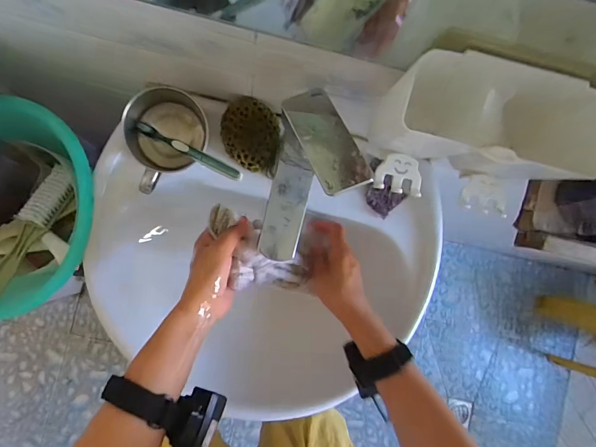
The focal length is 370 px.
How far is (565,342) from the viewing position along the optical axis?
4.675ft

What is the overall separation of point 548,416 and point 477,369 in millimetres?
296

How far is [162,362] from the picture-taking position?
1.084 ft

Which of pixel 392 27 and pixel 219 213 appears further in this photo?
pixel 219 213

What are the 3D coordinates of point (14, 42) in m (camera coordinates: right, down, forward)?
(-0.406, -0.259, 0.491)

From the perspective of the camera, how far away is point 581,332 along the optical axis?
4.505 ft

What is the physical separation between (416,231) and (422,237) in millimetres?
12

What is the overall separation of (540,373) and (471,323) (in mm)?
287

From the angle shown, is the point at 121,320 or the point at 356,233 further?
the point at 356,233

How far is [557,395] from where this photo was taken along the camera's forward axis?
1383 millimetres

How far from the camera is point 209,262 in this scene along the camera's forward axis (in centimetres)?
37.8

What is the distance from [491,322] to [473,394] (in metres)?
0.261

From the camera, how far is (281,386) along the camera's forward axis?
1.866ft

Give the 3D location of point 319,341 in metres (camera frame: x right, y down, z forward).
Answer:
(0.031, 0.177, 0.553)

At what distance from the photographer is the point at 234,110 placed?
1.511 feet

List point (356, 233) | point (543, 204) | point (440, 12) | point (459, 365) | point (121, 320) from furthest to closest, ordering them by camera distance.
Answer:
point (459, 365)
point (356, 233)
point (121, 320)
point (543, 204)
point (440, 12)

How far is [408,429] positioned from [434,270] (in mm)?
220

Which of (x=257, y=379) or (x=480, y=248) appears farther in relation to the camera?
(x=480, y=248)

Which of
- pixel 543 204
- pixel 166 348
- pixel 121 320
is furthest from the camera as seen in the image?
pixel 121 320

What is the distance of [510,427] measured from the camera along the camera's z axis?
1379 millimetres

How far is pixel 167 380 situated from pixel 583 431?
1690mm

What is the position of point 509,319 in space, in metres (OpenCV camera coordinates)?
(0.762, 0.348, 1.396)

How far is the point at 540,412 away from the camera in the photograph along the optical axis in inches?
54.28
